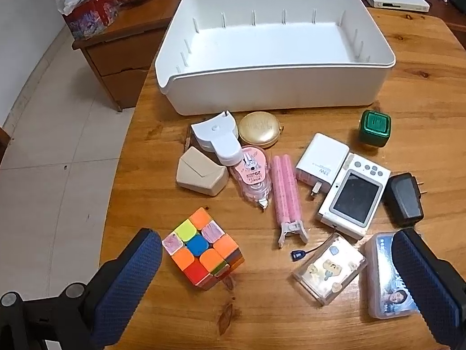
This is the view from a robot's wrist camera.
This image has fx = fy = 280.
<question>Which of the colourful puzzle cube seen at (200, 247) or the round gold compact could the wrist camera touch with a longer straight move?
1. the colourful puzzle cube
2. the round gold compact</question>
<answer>2</answer>
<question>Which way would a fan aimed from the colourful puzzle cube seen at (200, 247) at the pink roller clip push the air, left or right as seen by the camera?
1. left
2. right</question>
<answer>2</answer>
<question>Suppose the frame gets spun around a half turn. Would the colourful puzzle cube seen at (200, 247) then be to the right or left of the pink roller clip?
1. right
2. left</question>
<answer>1</answer>
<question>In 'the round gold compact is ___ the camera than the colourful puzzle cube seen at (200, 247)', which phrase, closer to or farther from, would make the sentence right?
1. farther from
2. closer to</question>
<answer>1</answer>
